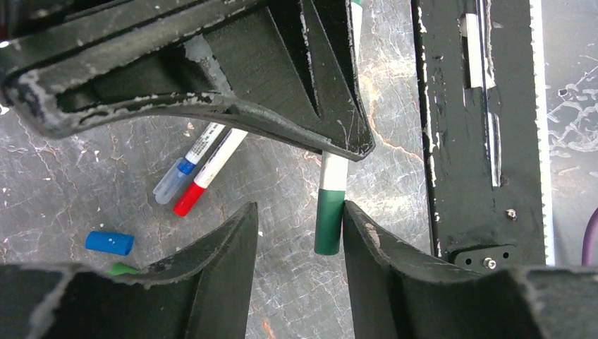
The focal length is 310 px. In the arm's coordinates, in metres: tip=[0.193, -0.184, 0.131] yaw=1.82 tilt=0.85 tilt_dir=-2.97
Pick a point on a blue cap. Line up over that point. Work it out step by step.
Blue cap: at (113, 243)
Spot straight below the gripper: (289, 186)
Error right in the picture ≈ -0.143 m
Error up in the picture ≈ -0.041 m
Picture right, in the arm's axes = (cos(yaw), sin(yaw)) = (cos(1.82), sin(1.82)) = (-0.247, 0.969)
Picture up, in the arm's axes = (-sin(yaw), cos(yaw)) = (-0.969, -0.247)
Move = error right * picture right + error up * picture up = -0.143 * (-0.247, 0.969) + (-0.041) * (-0.969, -0.247) = (0.075, -0.128) m
Target = tip + move = (0.193, -0.184) + (0.075, -0.128) = (0.268, -0.312) m
Distance to move = sqrt(0.075^2 + (-0.128)^2) = 0.148 m
Already lined up (within 0.02 m)? 0.148 >= 0.02, so no
